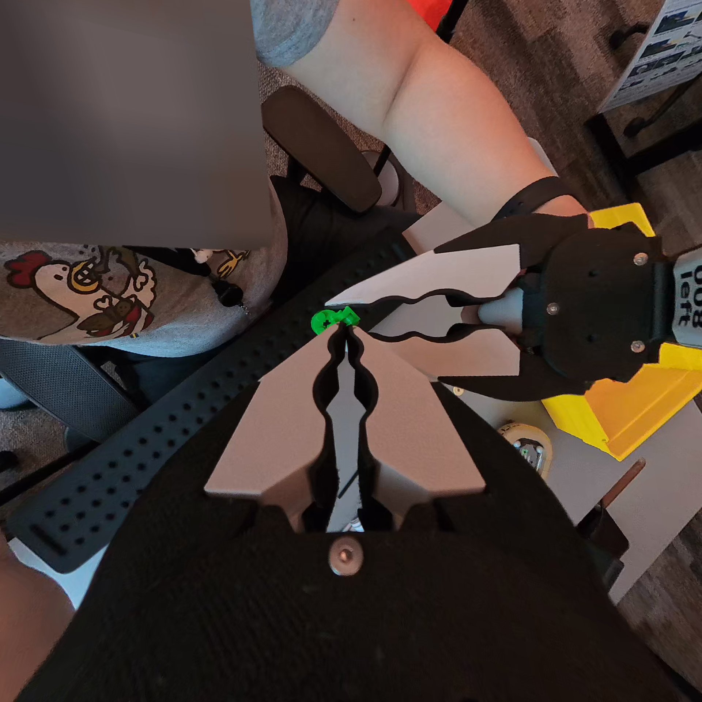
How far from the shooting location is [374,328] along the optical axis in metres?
0.44

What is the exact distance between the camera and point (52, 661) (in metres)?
0.04

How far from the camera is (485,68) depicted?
121.8cm

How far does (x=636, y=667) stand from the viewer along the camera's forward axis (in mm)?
42

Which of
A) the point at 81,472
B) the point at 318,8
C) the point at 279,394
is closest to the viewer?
the point at 279,394

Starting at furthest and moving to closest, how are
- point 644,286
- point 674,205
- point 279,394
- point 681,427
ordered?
point 674,205 > point 681,427 > point 644,286 > point 279,394

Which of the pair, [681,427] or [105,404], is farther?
[681,427]

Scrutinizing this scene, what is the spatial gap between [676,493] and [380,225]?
29.49 inches

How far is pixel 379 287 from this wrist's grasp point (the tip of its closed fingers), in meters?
0.03

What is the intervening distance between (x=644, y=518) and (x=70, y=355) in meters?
1.01

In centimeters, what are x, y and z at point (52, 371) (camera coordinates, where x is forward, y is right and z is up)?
(43.7, -44.4, -3.0)

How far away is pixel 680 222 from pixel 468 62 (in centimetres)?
194.1

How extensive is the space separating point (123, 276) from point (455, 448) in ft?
1.06

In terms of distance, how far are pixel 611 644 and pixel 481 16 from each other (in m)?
1.90

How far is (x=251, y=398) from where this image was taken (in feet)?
0.29

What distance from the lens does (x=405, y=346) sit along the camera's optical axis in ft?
0.50

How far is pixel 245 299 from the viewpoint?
0.42 metres

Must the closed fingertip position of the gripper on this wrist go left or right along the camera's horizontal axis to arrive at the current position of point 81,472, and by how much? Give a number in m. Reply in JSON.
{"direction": "left", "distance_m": 0.319}

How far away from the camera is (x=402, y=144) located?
0.29 meters

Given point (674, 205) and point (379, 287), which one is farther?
point (674, 205)

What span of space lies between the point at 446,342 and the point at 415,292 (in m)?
0.03

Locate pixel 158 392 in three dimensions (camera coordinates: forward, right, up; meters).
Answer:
(0.475, -0.310, -0.066)

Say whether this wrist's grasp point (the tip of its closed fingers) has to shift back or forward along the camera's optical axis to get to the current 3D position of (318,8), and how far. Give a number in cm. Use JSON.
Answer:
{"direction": "forward", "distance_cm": 6.2}

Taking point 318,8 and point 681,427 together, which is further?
point 681,427

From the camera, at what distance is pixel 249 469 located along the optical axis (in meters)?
0.07

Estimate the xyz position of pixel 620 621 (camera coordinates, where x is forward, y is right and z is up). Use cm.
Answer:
(4.6, 4.2, -4.2)

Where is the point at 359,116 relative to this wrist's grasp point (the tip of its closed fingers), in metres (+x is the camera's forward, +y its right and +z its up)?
(0.144, 0.010, 0.223)
